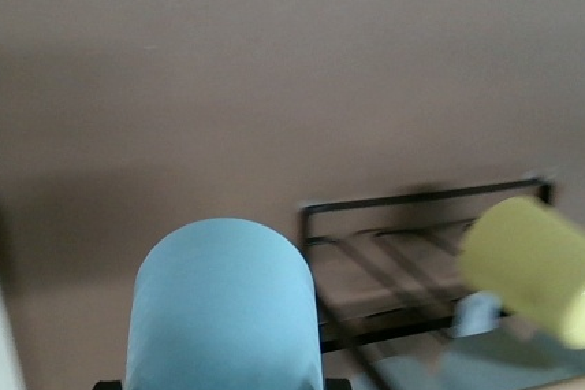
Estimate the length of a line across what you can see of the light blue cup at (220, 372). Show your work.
True size ≈ 5.9 cm
Edges: (126, 372), (321, 372)
Size in pixels = 321 - 126 = 195 px
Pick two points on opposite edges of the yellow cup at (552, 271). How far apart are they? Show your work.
True size ≈ 6.4 cm
Edges: (523, 316), (580, 229)
Size in pixels = sqrt((580 - 523)^2 + (316 - 229)^2) = 104 px
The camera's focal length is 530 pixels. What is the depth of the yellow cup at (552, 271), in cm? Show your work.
Depth = focal length * true size / size in pixels = 530 * 6.4 / 104 = 32.6 cm
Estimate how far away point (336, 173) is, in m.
0.411
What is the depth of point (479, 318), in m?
0.355
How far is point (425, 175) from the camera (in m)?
0.434
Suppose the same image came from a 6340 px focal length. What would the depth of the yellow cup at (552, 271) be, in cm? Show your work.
Depth = focal length * true size / size in pixels = 6340 * 6.4 / 104 = 390.2 cm
